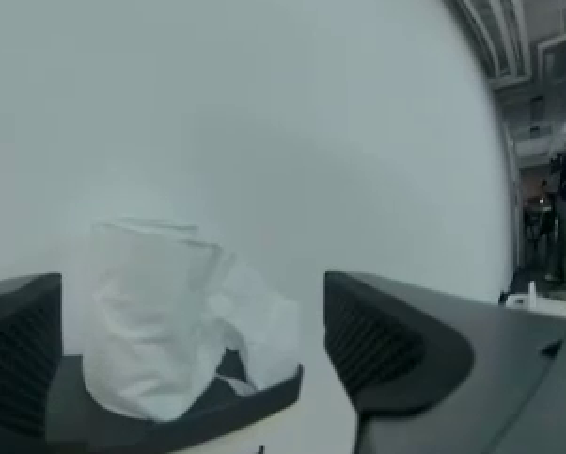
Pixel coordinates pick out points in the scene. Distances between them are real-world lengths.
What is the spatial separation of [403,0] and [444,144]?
445 mm

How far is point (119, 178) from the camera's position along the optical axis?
0.168 meters

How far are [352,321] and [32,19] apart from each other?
24.5 cm

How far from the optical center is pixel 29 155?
0.403 ft

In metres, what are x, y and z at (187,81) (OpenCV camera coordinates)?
(-0.075, -0.117, 0.200)

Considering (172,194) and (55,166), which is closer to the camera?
(55,166)

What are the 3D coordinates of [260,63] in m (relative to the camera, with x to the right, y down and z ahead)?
(-0.016, -0.167, 0.260)

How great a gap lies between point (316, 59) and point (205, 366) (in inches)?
13.95

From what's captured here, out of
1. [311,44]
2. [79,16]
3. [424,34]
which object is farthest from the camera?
[424,34]

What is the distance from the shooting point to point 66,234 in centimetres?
14.7

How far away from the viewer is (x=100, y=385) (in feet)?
0.397

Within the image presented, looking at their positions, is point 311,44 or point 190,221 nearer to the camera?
point 190,221

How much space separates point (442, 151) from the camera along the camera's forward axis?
2.430 feet

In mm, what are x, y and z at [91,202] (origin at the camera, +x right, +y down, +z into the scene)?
(-122, -10, 156)

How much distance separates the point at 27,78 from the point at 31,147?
0.049 m

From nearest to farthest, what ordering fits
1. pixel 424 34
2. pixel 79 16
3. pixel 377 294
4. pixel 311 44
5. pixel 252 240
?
pixel 377 294 < pixel 79 16 < pixel 252 240 < pixel 311 44 < pixel 424 34

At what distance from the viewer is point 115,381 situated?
120mm

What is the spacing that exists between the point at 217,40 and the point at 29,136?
18.8 cm

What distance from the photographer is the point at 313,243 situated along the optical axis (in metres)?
0.322

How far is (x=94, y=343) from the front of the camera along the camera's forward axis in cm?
12.4

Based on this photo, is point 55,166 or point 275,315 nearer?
point 55,166

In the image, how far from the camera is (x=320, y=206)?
331 millimetres

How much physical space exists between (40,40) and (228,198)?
19.3 cm
